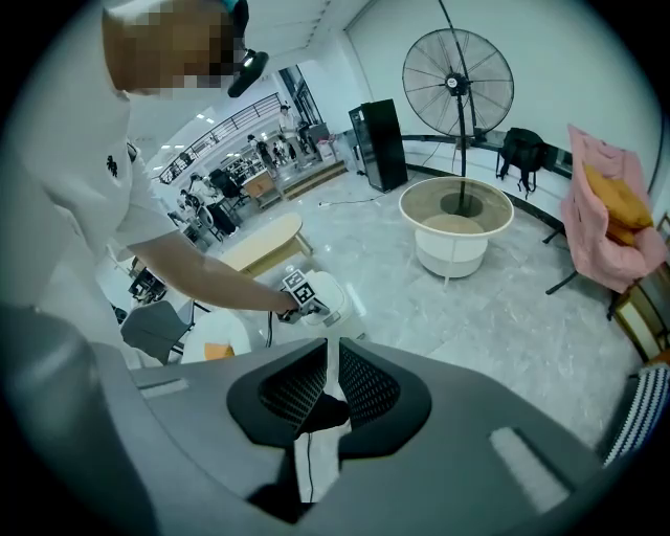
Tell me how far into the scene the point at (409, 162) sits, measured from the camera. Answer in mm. 2058 millimetres
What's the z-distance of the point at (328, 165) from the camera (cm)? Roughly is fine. 304 centimetres
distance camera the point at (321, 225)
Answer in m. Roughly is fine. 1.89 metres
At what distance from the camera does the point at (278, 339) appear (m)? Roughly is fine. 1.05 metres
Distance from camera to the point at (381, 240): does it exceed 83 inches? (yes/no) No
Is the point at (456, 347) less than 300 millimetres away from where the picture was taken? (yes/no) No
